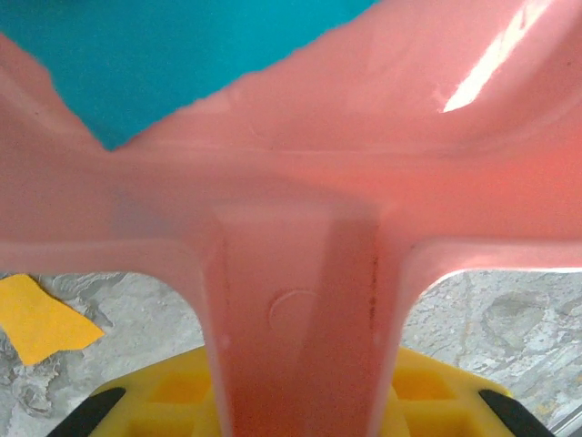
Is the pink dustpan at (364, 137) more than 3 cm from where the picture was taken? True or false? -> True
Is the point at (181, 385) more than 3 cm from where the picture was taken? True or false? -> True
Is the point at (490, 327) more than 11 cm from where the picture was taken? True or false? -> True
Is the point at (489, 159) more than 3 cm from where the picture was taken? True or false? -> True
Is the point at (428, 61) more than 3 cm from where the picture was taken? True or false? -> True
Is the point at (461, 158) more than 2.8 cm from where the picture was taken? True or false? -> True
